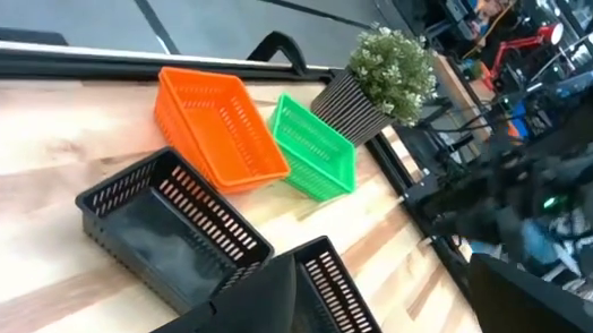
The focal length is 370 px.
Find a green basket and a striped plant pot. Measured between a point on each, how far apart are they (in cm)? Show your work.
Green basket: at (318, 152), depth ≈ 63.7 cm
Striped plant pot: at (341, 107), depth ≈ 67.8 cm
Difference in the image plane ≈ 9.8 cm
Depth difference = 67.8 − 63.7 = 4.1 cm
Total distance = √(difference in the image plane² + depth difference²) = √(9.8² + 4.1²) = 10.6 cm
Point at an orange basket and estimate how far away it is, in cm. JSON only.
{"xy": [211, 122], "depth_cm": 49.5}
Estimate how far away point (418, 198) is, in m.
0.822
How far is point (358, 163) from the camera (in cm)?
76.1
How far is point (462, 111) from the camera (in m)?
2.012
